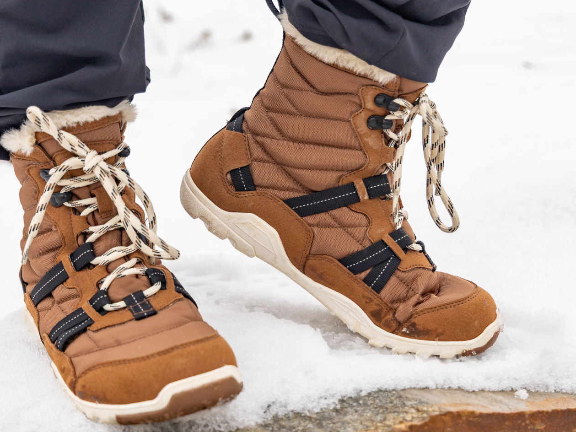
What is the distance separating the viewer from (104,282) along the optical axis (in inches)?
39.4

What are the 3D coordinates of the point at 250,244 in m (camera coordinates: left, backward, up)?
(0.07, -1.22, -0.05)

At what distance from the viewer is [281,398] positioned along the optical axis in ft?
3.29

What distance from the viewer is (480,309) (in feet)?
3.64

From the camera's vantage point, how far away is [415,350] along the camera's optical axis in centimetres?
112

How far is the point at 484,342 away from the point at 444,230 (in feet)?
0.86

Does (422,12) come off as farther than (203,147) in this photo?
No

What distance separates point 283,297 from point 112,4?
68cm

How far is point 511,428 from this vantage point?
104 cm

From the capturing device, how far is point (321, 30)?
1051 mm

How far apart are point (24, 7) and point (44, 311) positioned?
0.48 metres

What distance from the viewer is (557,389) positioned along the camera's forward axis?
1.11 metres

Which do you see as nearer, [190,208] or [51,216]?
[51,216]

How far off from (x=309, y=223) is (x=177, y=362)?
39 cm

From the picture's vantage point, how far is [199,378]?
862 mm

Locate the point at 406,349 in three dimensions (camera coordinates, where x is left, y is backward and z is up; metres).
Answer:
(-0.20, -1.12, -0.23)

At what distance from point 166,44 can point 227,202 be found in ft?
6.50

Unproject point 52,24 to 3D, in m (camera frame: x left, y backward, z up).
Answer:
(0.35, -0.94, 0.28)

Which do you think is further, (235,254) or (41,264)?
(235,254)

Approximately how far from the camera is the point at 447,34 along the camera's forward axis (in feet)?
3.50

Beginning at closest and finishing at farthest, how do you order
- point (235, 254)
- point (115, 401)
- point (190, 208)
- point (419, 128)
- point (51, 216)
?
point (115, 401) < point (51, 216) < point (190, 208) < point (235, 254) < point (419, 128)

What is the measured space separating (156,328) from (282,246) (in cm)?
33

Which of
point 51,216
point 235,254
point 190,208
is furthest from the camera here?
point 235,254
